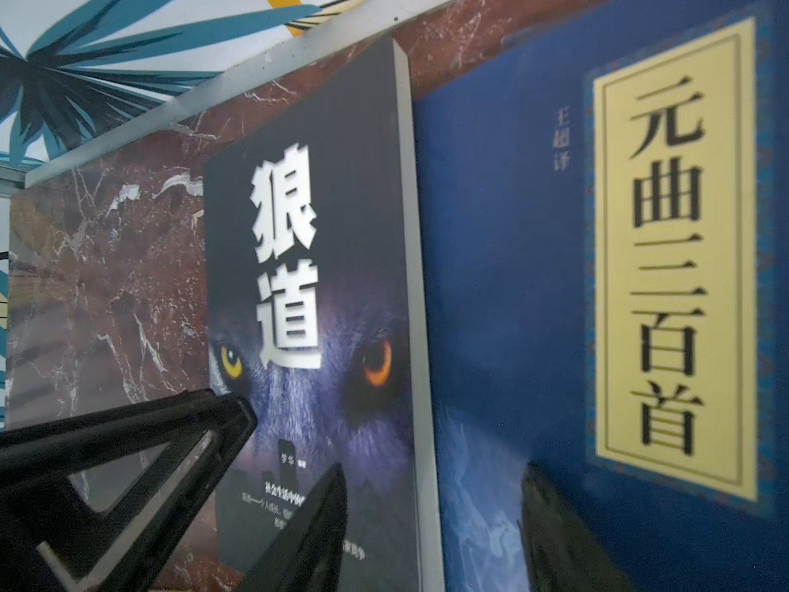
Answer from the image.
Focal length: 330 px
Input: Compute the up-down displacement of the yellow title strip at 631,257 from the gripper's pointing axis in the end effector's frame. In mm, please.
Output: up 60
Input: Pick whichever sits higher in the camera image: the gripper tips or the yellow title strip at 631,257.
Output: the yellow title strip at 631,257
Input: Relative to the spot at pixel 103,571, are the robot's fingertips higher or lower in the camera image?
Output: higher
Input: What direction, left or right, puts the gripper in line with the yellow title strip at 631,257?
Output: right
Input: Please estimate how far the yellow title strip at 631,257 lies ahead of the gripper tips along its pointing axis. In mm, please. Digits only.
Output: 10
